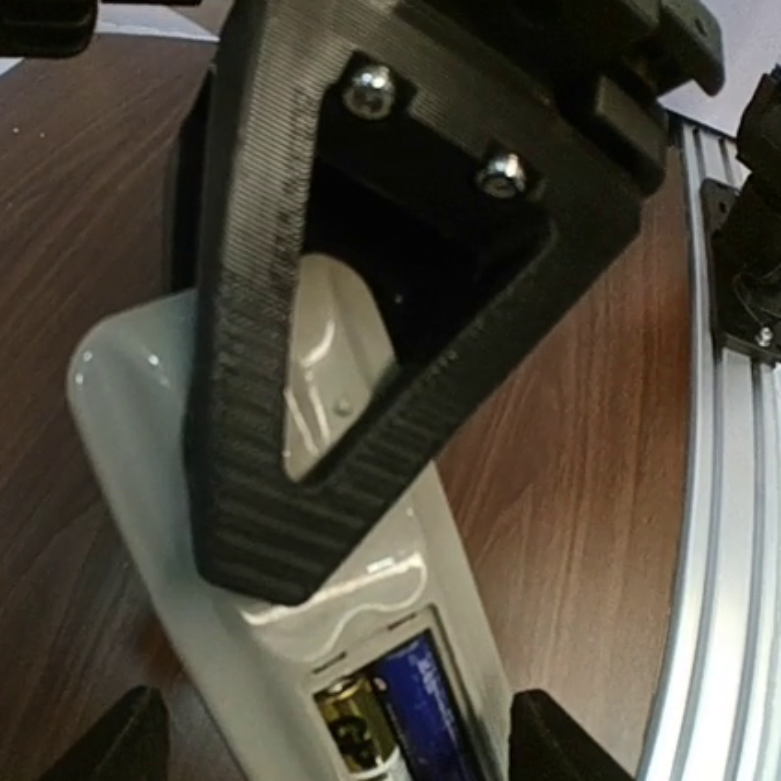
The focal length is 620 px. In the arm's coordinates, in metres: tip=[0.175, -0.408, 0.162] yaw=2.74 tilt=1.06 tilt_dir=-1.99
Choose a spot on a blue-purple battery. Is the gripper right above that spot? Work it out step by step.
Blue-purple battery: at (411, 682)
Where the gripper would land: (337, 723)
Error right in the picture ≈ 0.011 m
Error up in the picture ≈ 0.005 m
Picture right, in the arm's axes = (cos(yaw), sin(yaw)) = (cos(2.74), sin(2.74)) = (-0.920, 0.391)
Picture up, in the arm's axes = (-sin(yaw), cos(yaw)) = (-0.391, -0.920)
Move = error right × picture right + error up × picture up = 0.011 × (-0.920, 0.391) + 0.005 × (-0.391, -0.920) = (-0.012, 0.000) m
New position = tip + move = (0.175, -0.408) + (-0.012, 0.000) = (0.163, -0.408) m
Length of the move = √((-0.012)² + 0.000²) = 0.012 m
Lined up (within 0.02 m)? 0.012 < 0.02, so yes
